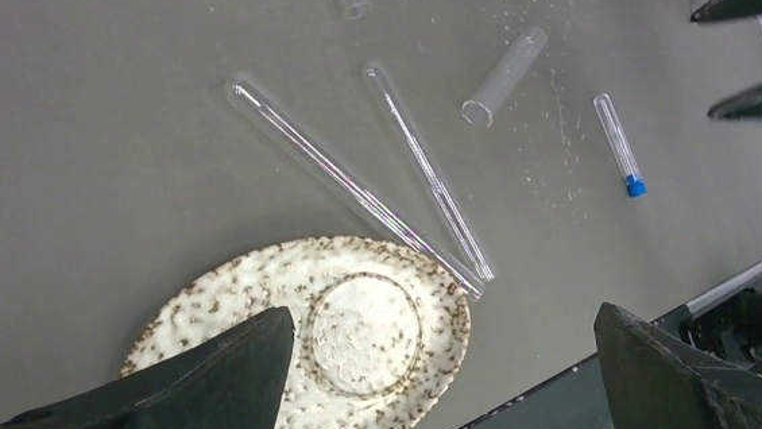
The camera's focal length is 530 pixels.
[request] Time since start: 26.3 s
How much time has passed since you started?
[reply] 26.3 seconds have passed since the start.
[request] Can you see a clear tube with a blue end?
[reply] Yes, there is a clear tube with a blue end on the grey surface.
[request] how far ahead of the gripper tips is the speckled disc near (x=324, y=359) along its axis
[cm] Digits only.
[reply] 4.7
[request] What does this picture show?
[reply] Several clear tubes, one with a blue cap, lie on a grey surface near a pale disc with brown speckles, with dark gripper fingers at the edges of the view.
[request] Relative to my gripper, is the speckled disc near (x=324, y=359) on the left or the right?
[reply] left
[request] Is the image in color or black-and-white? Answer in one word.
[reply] Color
